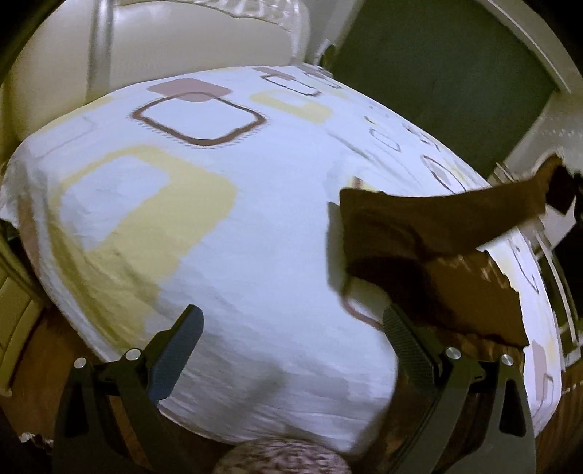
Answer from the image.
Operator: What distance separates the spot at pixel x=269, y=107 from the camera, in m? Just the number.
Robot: 0.456
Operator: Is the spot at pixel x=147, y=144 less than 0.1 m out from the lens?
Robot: no
